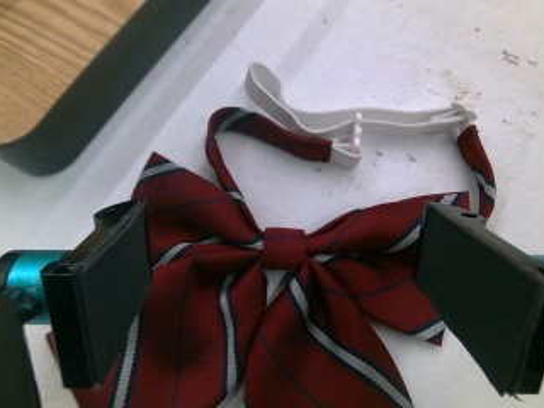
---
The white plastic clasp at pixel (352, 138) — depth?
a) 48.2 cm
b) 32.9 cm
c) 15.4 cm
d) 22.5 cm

c)

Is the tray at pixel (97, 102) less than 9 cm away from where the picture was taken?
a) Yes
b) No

b)

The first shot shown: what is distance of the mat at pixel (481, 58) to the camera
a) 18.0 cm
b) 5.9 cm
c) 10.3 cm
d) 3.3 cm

a)

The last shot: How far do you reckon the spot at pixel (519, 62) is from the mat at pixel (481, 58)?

1.7 cm

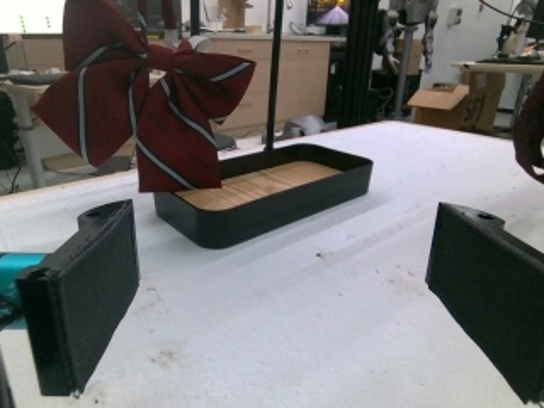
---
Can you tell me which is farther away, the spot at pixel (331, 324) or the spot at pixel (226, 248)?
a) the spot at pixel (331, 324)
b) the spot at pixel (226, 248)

b)

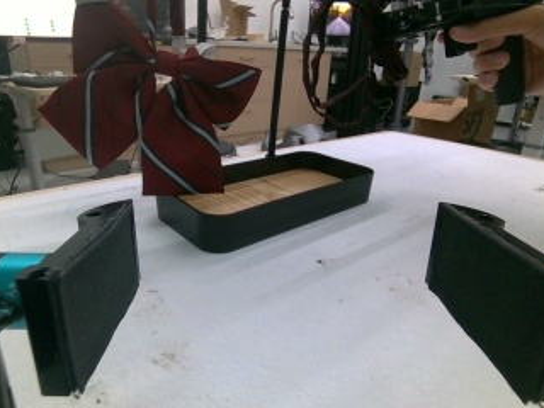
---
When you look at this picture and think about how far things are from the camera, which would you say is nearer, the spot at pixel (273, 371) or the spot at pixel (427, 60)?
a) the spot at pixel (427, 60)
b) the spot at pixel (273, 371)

b)

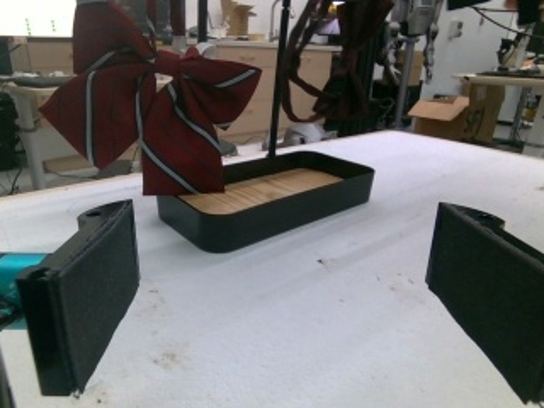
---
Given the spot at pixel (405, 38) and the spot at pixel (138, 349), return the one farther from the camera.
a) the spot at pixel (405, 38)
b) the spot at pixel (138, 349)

a)

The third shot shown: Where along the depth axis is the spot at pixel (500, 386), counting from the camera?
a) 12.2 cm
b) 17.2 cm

b)

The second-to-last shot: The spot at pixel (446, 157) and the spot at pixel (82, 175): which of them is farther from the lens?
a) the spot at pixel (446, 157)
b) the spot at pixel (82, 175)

b)

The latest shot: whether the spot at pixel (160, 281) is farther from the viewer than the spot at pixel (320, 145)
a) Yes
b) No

b)

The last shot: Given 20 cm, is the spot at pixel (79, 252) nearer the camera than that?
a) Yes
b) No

a)

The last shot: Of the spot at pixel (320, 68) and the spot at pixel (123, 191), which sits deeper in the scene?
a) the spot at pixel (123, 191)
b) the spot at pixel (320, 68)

b)

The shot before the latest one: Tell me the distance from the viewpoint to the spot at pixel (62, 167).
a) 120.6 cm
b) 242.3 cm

b)

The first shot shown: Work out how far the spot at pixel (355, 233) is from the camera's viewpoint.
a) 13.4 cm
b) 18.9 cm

a)

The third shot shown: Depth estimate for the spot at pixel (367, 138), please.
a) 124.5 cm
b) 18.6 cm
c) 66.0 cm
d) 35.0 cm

c)

